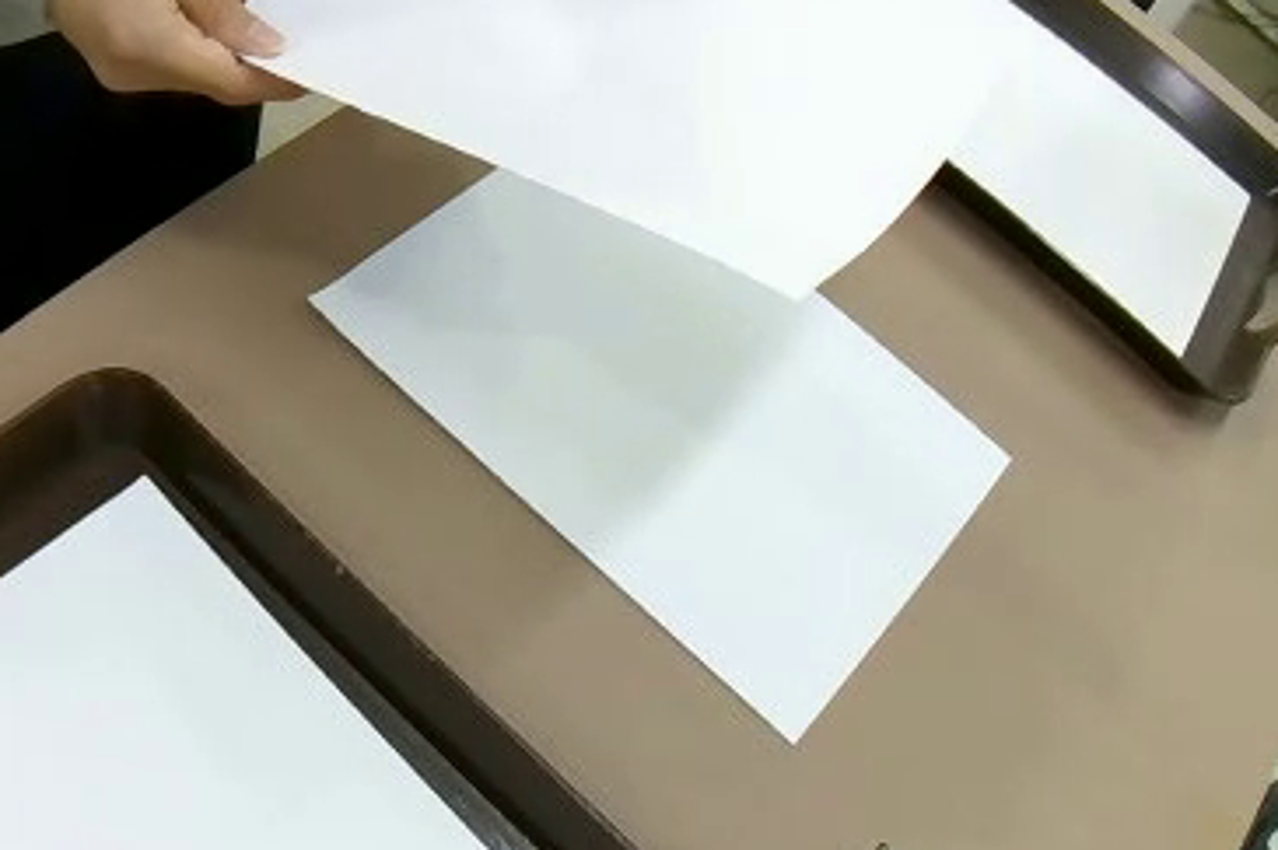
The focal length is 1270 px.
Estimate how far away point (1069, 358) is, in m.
0.651
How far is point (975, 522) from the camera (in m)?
0.589
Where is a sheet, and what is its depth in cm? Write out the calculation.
Position in the image: (758, 470)
Edges: (457, 202), (905, 604)
Apparent size = √((905 - 457)² + (604 - 202)²) = 602 px
Real size ≈ 29.2 cm
Distance = focal length · real size / apparent size = 1270 · 29.2 / 602 = 61.6 cm
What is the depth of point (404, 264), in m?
0.598
